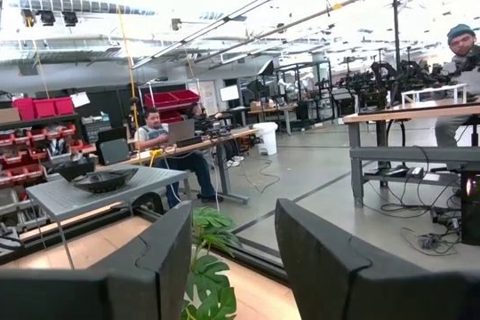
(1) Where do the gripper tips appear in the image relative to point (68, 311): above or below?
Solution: above
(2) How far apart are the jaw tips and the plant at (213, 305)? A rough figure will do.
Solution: around 0.22 m
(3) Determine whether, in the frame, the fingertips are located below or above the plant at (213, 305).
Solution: above
